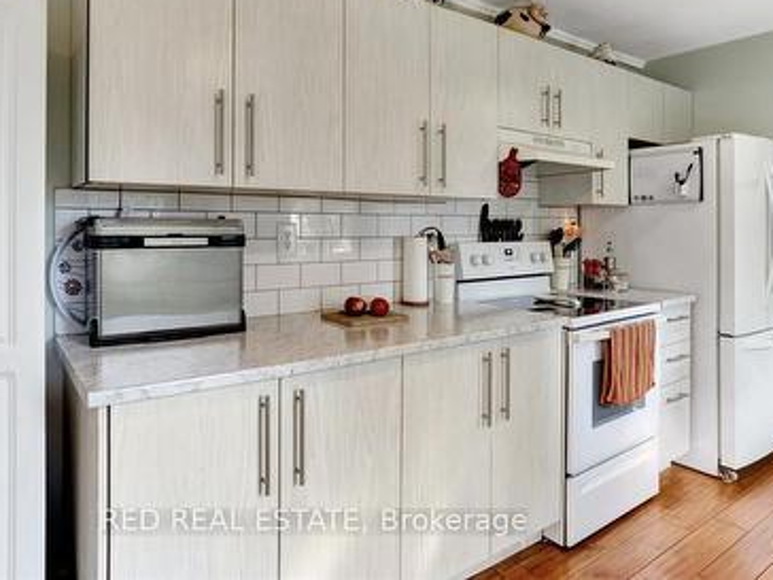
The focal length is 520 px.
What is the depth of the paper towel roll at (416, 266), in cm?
239.3
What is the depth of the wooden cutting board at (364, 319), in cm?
202.0
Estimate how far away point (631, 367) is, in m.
2.258
